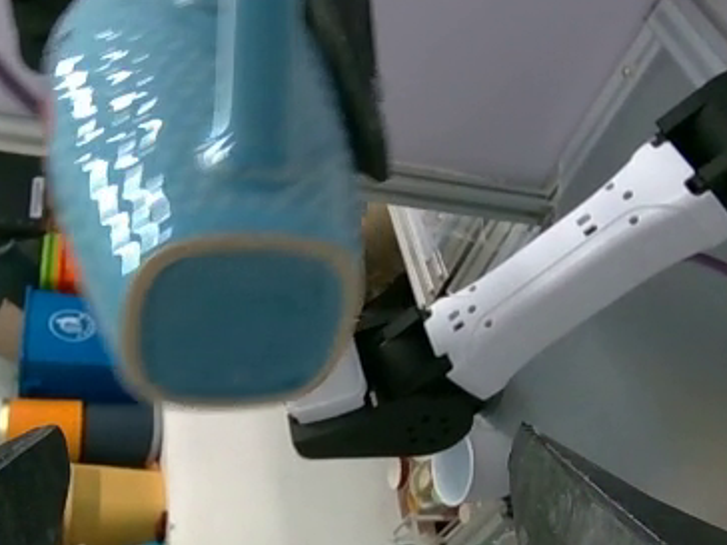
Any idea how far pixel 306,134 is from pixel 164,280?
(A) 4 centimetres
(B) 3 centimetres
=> A
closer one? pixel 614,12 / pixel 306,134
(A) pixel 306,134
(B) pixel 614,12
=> A
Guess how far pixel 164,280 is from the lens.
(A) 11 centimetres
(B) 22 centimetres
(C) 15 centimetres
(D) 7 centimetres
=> C
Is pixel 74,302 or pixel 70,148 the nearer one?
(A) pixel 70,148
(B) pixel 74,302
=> A
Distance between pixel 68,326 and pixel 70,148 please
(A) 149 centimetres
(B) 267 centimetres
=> B
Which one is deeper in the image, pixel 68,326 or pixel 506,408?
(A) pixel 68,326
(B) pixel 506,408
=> A
